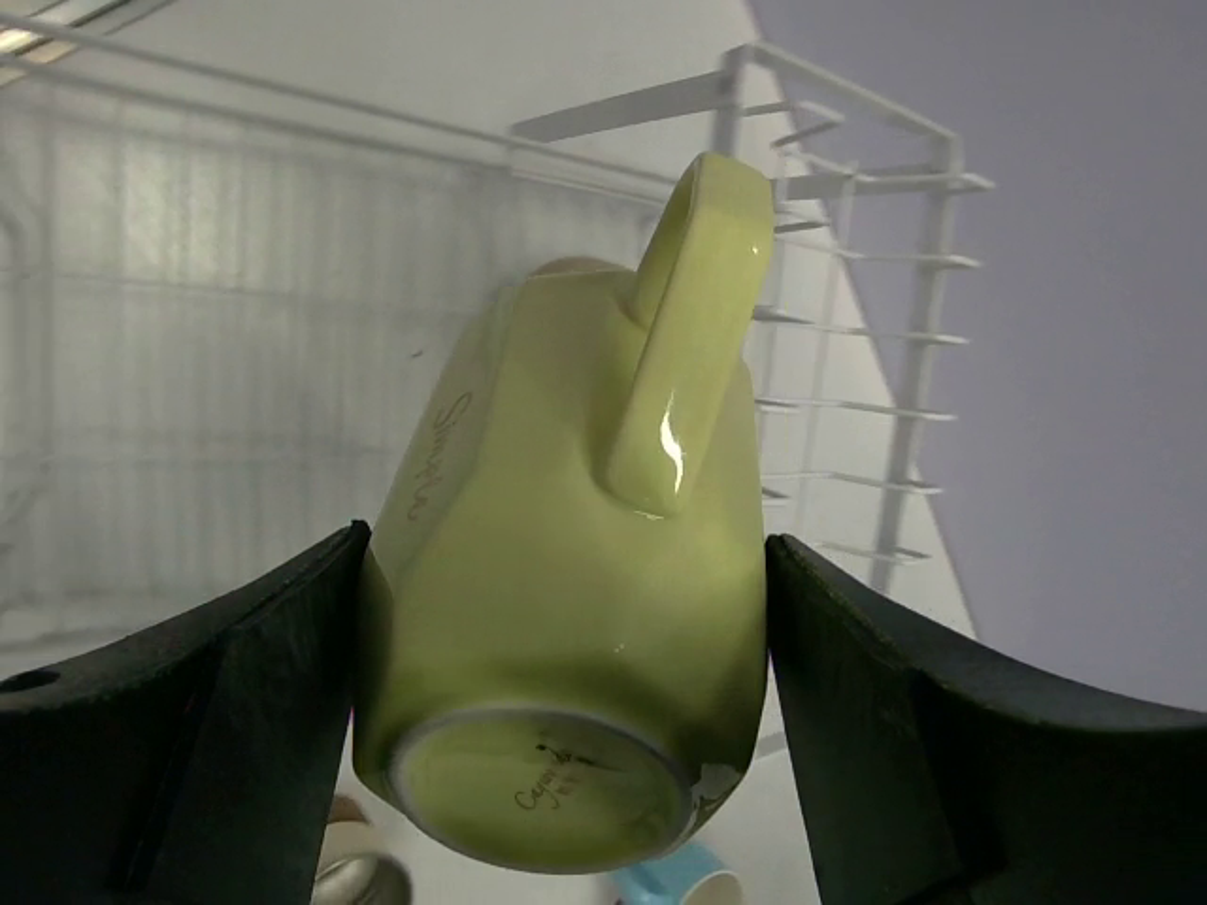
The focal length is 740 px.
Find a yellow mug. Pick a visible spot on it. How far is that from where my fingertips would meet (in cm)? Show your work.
Where the fingertips would meet: pixel (571, 545), depth ≈ 14.9 cm
Yellow mug: pixel (530, 547), depth ≈ 11.1 cm
Forward = object depth − fingertip depth = 11.1 − 14.9 = -3.8 cm
Right of the fingertips ≈ -0.5 cm
Down from the fingertips ≈ -0.4 cm
Distance = √(forward² + right² + down²) = √((-3.8)² + (-0.5)² + (-0.4)²) = 3.9 cm
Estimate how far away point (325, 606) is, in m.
0.12
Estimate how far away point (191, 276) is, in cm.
39.8
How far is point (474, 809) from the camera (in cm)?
11.9
